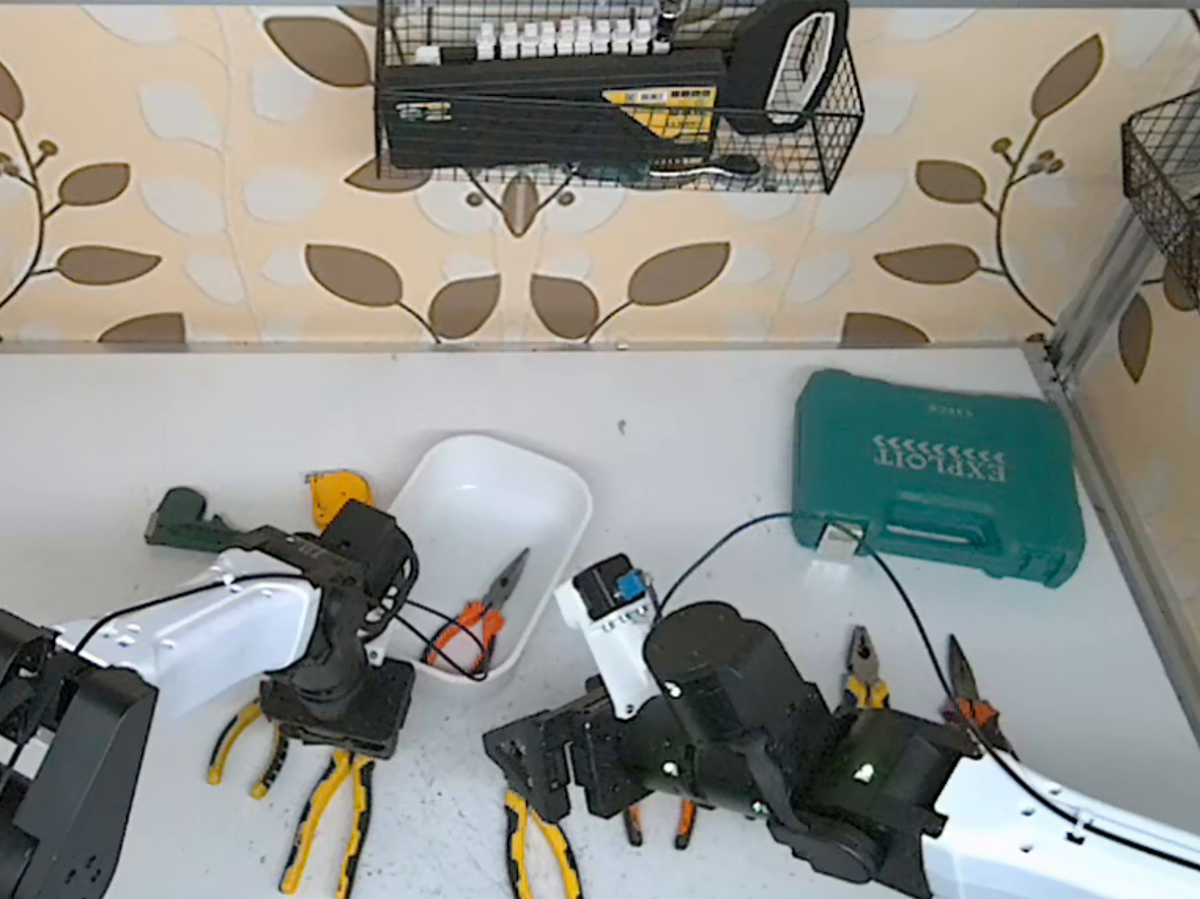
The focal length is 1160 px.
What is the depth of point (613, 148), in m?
0.874
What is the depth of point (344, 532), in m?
0.789
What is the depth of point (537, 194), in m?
1.122
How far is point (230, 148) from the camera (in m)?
1.070
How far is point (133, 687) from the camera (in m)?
0.515
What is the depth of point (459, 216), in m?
1.134
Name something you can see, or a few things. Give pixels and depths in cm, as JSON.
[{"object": "black yellow tool in basket", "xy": [692, 84], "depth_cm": 82.2}]
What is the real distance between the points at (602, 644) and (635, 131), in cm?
39.3
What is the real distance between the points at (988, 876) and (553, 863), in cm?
41.0
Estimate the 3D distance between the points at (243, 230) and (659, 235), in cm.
41.4
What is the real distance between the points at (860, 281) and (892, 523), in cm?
28.3
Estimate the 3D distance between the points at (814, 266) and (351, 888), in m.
0.755
